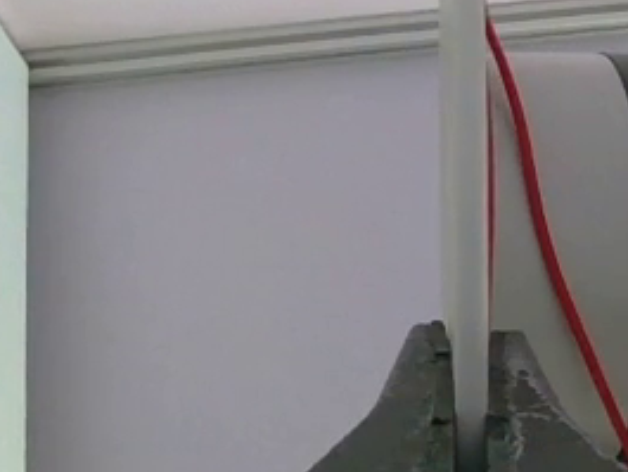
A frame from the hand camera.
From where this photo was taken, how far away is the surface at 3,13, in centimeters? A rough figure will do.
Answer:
~92 centimeters
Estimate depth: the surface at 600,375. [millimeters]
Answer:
~164 millimeters
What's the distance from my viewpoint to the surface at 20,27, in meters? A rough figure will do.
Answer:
~0.94 meters
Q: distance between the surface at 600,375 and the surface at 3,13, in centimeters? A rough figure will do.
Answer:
~84 centimeters
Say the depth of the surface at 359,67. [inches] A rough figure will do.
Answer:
~39 inches
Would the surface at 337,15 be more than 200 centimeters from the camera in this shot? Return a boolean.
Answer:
false
